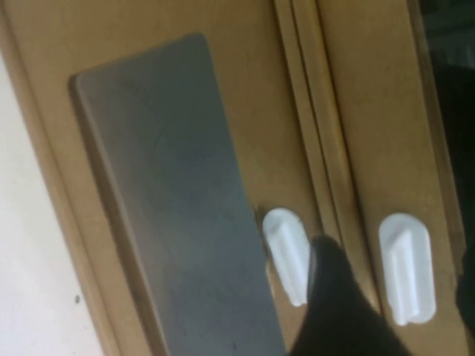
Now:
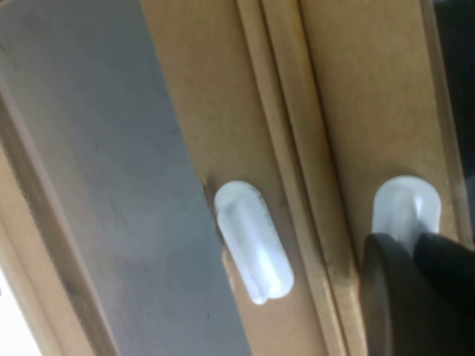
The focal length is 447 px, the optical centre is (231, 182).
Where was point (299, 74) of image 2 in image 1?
[331, 133]
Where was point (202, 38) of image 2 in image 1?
[259, 105]
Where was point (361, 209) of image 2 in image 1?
[375, 232]
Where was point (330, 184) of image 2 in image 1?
[352, 213]
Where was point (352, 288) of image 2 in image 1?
[368, 293]
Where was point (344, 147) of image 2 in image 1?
[363, 186]
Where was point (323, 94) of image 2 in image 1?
[348, 148]
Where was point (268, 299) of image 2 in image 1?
[302, 301]
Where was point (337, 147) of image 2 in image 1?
[358, 186]
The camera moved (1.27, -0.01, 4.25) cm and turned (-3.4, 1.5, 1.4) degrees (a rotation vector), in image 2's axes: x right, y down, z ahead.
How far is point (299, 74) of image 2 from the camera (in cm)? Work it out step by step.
Match in image 1: (331, 133)
Lens distortion: small
Without the rotation = (331, 133) rotated by (3.4, -1.5, -1.4) degrees = (318, 104)
Parallax in y = 104 - 74 = 30 px
Pixels from centre = 104 - 182 = -78 px
Depth = (focal length · move down - pixels from centre · move ahead) / parallax = (447 · (-0.01) - (-78) · 4.25) / 30 = (-4.47 - (-331.5)) / 30 = 327.03 / 30 = 10.9 cm
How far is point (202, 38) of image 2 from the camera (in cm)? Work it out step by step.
Match in image 1: (259, 105)
Lens distortion: small
Without the rotation = (259, 105) rotated by (3.4, -1.5, -1.4) degrees = (245, 77)
Parallax in x = 245 - 202 = 43 px
Pixels from centre = 245 - 231 = 14 px
Depth = (focal length · move right - pixels from centre · move ahead) / parallax = (447 · 1.27 - 14 · 4.25) / 43 = (567.69 - 59.5) / 43 = 508.19 / 43 = 11.8 cm
